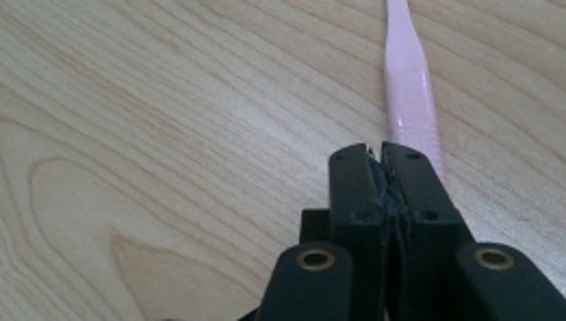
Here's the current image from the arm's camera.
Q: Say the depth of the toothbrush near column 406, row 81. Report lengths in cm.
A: 13.3 cm or so.
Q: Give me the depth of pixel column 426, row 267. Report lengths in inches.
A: That's 2.8 in.
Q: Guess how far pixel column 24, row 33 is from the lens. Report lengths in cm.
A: That's 19.0 cm.
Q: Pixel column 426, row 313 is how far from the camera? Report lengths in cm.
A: It's about 7.2 cm away.
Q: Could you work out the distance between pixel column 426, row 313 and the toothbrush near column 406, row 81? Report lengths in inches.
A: About 3.1 in, straight-line.
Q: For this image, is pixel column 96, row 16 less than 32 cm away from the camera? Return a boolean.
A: True
